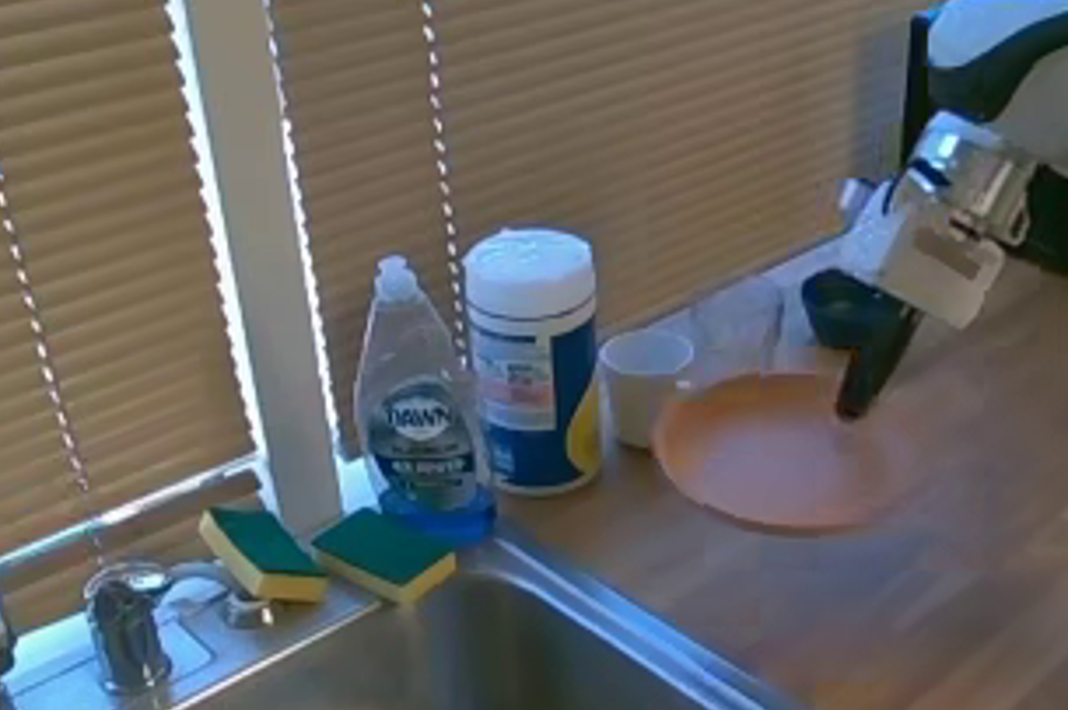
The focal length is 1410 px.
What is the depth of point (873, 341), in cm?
107.8
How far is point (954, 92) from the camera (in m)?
0.923
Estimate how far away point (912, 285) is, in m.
1.043
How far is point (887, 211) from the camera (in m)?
0.997
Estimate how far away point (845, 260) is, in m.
1.008
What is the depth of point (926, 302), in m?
1.076
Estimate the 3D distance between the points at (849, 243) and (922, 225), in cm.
5.9
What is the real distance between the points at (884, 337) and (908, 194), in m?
0.123
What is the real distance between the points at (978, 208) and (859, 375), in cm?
15.5
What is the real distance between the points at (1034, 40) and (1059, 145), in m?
0.099
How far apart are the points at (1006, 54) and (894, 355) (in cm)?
27.3
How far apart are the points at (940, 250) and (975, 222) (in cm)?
3.3
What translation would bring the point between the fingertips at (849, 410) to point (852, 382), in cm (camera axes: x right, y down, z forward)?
0.1, -2.2, -1.0
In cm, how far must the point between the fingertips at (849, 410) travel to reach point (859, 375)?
3.1
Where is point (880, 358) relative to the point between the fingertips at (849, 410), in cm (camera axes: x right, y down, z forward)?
2.0, -4.0, -2.6
